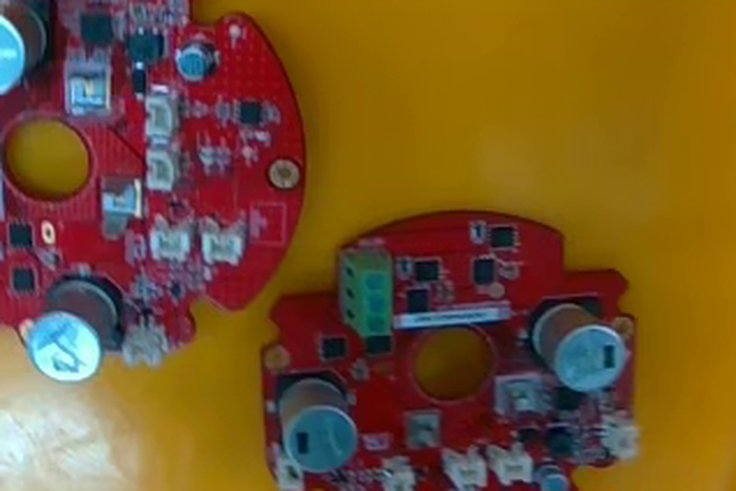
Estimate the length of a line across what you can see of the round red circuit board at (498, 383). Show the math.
Actual size ≈ 9.0 cm
Opposite edges: (266, 399), (633, 374)
Size in the image = √((633 - 266)² + (399 - 374)²) = 368 px
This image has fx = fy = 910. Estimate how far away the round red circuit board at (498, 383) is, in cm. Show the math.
Distance = focal length × actual size / size in the image = 910 × 9.0 / 368 = 22.3 cm
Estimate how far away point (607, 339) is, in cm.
20.1
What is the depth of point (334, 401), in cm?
20.3
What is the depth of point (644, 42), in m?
0.200
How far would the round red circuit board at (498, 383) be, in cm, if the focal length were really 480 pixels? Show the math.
Distance = focal length × actual size / size in the image = 480 × 9.0 / 368 = 11.7 cm
